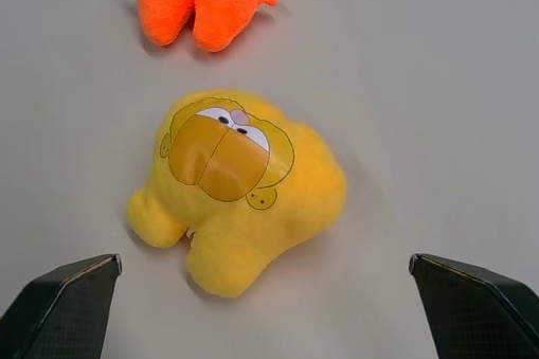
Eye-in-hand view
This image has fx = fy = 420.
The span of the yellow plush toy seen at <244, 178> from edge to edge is 9.2 cm.
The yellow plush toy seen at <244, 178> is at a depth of 19.4 cm.
